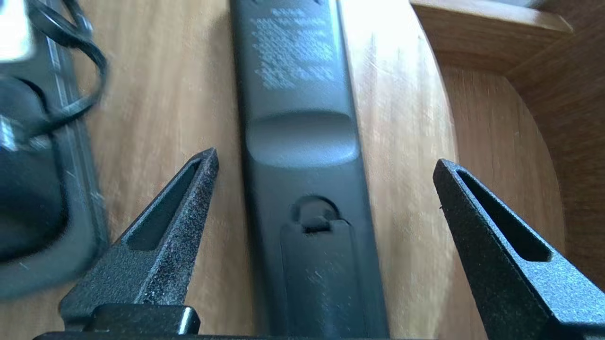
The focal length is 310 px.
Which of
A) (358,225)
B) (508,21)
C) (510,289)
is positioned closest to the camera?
(510,289)

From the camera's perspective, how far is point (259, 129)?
107mm

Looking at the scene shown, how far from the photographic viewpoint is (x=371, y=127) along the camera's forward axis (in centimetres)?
13.4

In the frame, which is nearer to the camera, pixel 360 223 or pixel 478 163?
pixel 360 223

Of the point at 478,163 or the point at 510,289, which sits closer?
the point at 510,289

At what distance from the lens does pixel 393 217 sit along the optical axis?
0.130 meters

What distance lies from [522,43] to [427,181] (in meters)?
0.177

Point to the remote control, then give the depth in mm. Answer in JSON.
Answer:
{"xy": [302, 213], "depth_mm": 104}

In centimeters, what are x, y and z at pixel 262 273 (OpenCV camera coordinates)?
(-1.4, 3.3, 10.4)

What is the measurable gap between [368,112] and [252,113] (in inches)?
2.11

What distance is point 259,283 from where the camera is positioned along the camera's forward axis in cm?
10.6

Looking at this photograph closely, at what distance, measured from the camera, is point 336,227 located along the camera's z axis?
0.342 ft

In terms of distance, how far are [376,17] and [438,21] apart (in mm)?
86

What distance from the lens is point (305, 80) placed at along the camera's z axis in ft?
0.366

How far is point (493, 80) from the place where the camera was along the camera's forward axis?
0.270 m

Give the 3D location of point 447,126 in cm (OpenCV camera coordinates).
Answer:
(6.6, -2.2, 14.2)

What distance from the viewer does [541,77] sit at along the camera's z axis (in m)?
0.255
